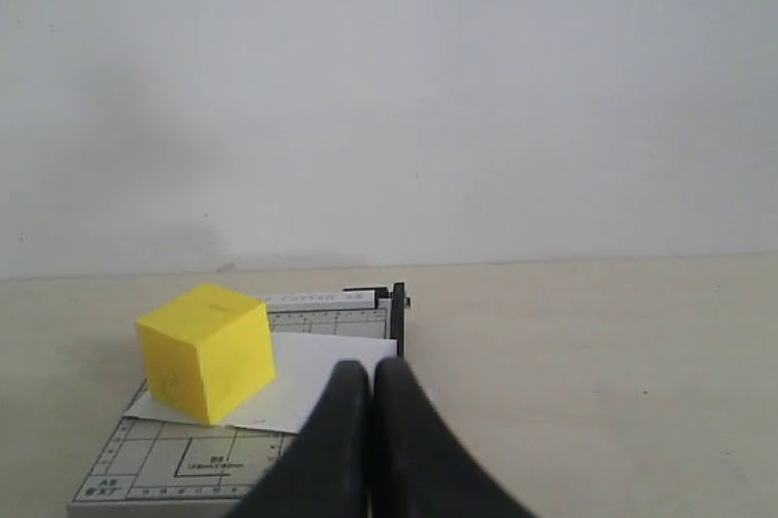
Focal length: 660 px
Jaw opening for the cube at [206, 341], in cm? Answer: 8.2 centimeters
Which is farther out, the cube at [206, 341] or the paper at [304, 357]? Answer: the paper
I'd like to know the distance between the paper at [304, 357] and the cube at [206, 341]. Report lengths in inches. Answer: 3.9 inches
